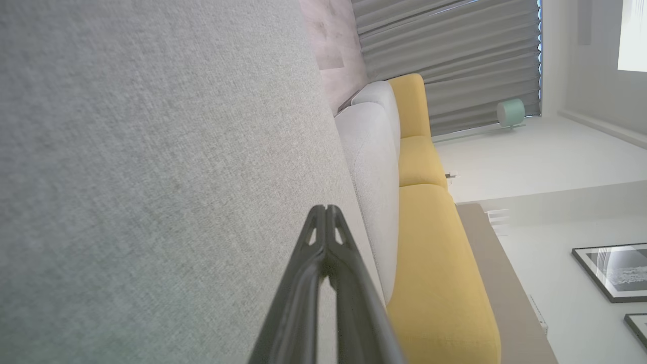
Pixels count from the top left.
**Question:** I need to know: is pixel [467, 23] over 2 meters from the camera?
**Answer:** Yes.

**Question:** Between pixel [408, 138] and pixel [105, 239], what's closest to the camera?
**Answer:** Pixel [105, 239].

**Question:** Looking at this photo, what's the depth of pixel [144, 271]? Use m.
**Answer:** 0.12 meters.

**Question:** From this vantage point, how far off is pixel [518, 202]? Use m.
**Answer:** 1.77 meters.

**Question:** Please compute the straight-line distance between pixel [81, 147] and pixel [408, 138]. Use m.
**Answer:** 2.87 meters.

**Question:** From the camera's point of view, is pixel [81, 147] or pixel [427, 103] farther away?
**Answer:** Pixel [427, 103].

